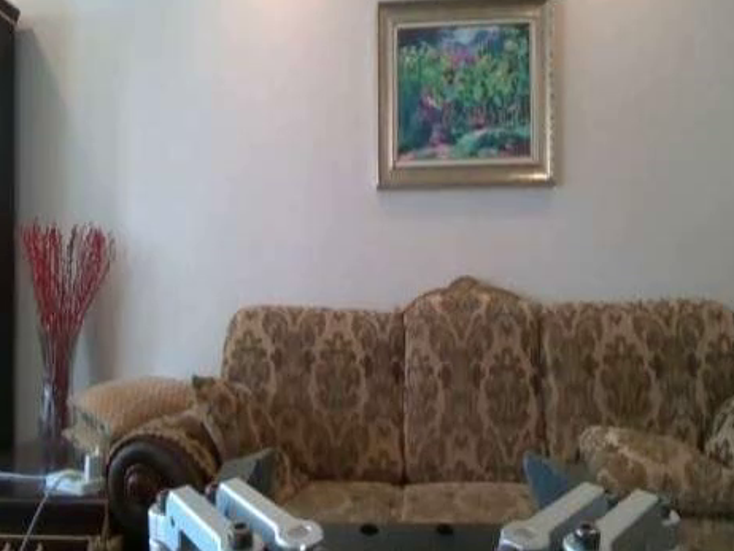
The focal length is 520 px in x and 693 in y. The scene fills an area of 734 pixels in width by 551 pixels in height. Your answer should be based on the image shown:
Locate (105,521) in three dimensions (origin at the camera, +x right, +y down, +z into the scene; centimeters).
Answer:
(-76.4, 54.1, 148.3)

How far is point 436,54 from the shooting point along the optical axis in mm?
2333

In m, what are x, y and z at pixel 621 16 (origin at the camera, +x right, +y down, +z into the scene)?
(1.130, -0.858, 2.279)

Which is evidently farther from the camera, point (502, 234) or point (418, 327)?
point (502, 234)

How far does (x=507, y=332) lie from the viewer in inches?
77.97

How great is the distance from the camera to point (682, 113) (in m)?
2.233

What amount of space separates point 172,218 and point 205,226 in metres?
0.167

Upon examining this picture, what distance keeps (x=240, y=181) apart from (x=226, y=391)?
1.024 meters

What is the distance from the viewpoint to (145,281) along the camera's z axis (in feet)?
7.985

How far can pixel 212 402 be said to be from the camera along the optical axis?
1578 millimetres

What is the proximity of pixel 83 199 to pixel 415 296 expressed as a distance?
163.5 centimetres

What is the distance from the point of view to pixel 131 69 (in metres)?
2.491

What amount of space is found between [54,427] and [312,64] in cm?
166.0

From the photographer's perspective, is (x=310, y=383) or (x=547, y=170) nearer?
(x=310, y=383)

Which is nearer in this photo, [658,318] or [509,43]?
[658,318]

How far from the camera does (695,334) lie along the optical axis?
188.1 cm

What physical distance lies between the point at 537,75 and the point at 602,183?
0.459 metres

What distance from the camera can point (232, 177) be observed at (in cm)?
242.0

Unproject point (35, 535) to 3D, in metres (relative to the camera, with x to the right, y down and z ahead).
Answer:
(-1.006, 0.594, 1.534)

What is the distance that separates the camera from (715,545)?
128.8cm

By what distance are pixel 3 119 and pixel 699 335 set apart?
10.110ft
